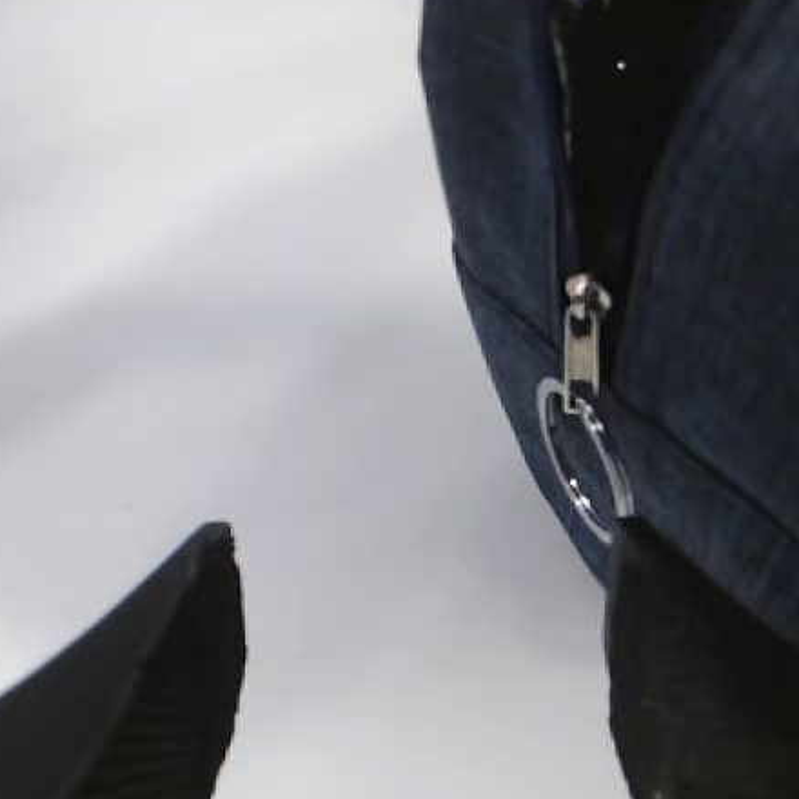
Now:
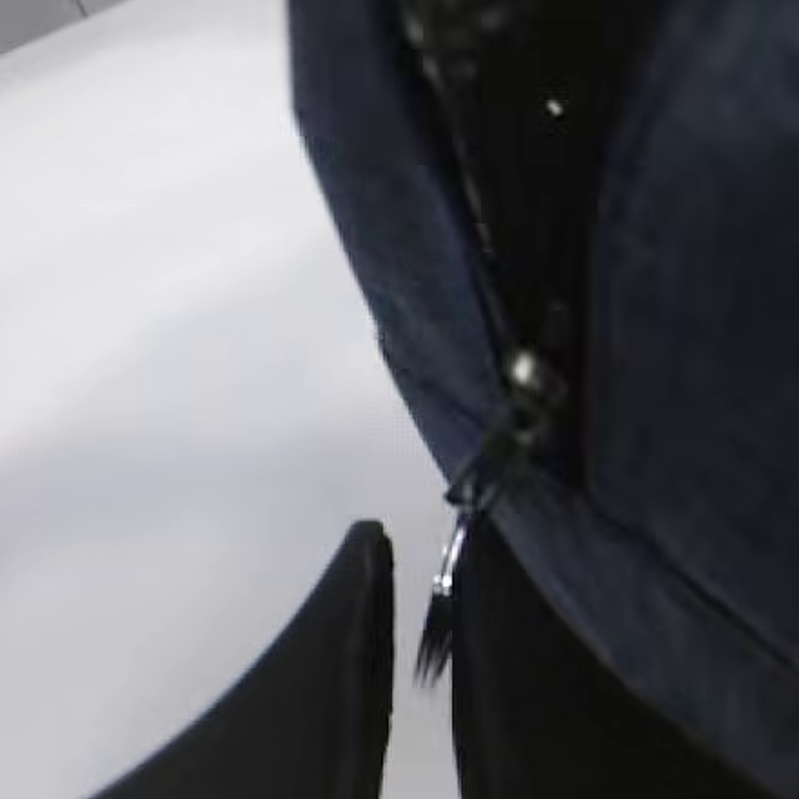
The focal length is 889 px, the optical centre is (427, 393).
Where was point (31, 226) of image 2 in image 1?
[112, 97]
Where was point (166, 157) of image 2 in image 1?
[240, 44]
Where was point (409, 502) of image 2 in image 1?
[444, 377]
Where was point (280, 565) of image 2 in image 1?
[331, 417]
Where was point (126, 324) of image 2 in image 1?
[200, 199]
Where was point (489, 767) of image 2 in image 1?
on the gripper
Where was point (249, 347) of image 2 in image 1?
[312, 232]
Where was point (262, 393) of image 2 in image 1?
[322, 273]
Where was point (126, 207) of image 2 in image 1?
[201, 90]
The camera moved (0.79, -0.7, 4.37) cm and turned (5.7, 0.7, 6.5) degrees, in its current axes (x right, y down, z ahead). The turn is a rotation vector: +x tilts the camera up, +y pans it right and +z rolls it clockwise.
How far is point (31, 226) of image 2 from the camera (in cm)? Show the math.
Same point in image 1: (112, 97)
Lens distortion: small
Without the rotation = (112, 97) rotated by (-5.7, -0.7, -6.5) degrees = (82, 228)
Parallax in x = 82 − 31 = 51 px
Pixels from centre = 82 − 427 = -345 px
Depth = (focal length × move right − pixels from centre × move ahead) / parallax = (889 × 0.79 − (-345) × 4.37) / 51 = (702.31 − (-1507.65)) / 51 = 2209.96 / 51 = 43.3 cm
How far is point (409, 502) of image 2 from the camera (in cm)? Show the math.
Same point in image 1: (444, 377)
Lens distortion: small
Without the rotation = (444, 377) rotated by (-5.7, -0.7, -6.5) degrees = (436, 464)
Parallax in y = 464 − 502 = -38 px
Pixels from centre = 464 − 393 = 71 px
Depth = (focal length × move down − pixels from centre × move ahead) / parallax = (889 × (-0.7) − 71 × 4.37) / (-38) = (-622.3 − 310.27) / (-38) = -932.57 / (-38) = 24.5 cm
